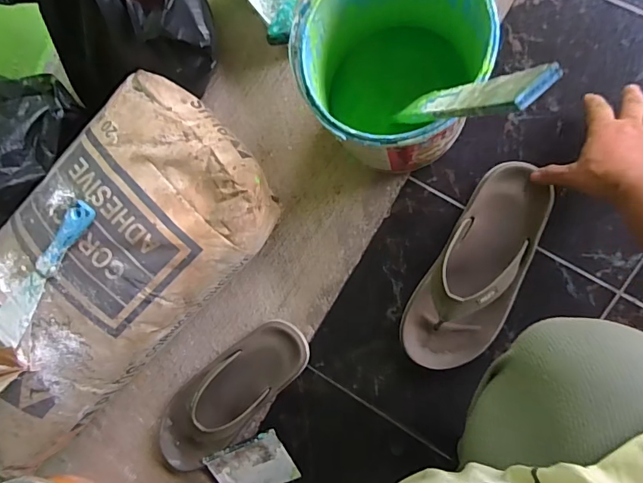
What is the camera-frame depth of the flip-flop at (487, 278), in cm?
55.2
